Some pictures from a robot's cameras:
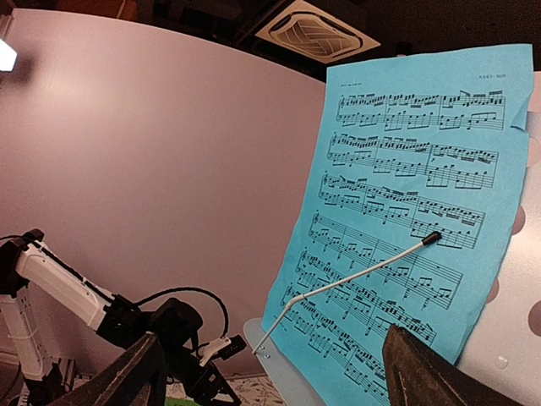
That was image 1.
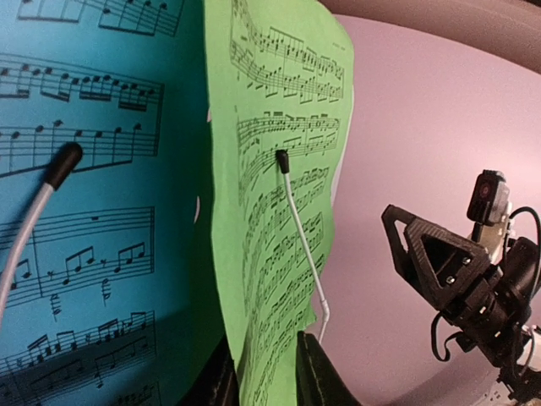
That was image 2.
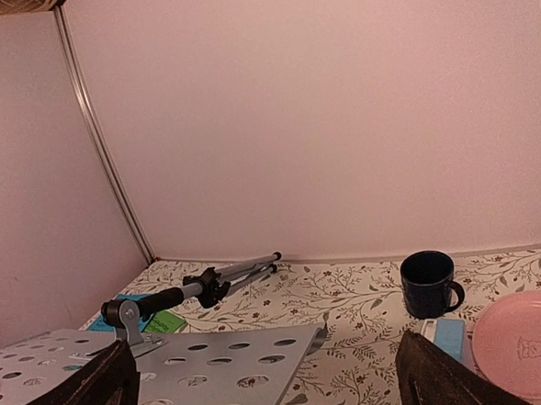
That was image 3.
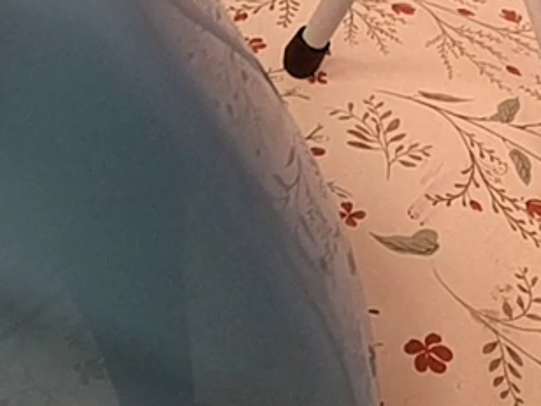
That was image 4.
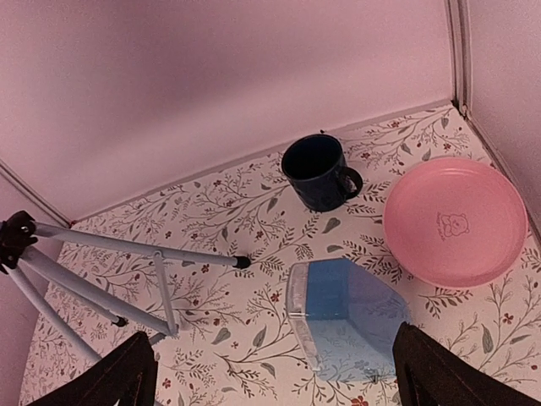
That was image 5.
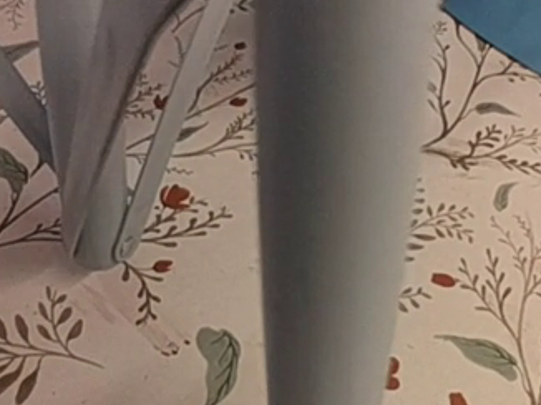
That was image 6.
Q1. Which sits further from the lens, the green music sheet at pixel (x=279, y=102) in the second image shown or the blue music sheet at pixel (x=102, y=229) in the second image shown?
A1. That would be the green music sheet.

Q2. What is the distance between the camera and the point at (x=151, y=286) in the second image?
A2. Roughly 9.4 cm.

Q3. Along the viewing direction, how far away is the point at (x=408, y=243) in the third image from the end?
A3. That's 23.9 cm.

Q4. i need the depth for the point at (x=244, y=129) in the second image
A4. Its depth is about 10.2 cm.

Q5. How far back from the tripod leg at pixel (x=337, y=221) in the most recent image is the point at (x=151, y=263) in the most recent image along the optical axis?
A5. Close to 14.3 cm.

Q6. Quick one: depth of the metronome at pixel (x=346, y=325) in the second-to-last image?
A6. About 15.3 cm.

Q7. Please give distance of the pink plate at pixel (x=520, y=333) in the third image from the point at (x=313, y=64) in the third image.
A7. Roughly 58.9 cm.

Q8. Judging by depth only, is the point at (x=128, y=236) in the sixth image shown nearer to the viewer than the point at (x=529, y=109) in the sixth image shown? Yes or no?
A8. Yes

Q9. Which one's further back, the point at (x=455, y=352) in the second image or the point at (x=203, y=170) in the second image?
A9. It's the point at (x=455, y=352) in the second image.

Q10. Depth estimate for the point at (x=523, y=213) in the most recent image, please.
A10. 23.0 cm.

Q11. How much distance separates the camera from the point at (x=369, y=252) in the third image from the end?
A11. I'd say 23.5 cm.

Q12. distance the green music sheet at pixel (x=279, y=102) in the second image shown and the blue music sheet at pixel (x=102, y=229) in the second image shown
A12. Close to 10.1 cm.

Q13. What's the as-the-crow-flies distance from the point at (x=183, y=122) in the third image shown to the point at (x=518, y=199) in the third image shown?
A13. About 78.2 cm apart.

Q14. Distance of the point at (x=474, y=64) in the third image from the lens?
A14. Roughly 43.3 cm.

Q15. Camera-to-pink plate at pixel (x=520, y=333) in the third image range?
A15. Around 33.4 cm.

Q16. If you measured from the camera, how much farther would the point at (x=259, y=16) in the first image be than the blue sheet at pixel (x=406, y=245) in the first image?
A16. My estimate is 216.3 cm.

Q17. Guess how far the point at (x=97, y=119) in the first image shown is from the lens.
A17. Around 57.3 cm.

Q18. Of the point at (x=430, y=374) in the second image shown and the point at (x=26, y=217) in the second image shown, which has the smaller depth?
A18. The point at (x=26, y=217) in the second image shown is closest.

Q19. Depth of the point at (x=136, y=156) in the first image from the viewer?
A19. Somewhere near 63.0 cm.

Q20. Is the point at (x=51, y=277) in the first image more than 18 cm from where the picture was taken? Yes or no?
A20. Yes

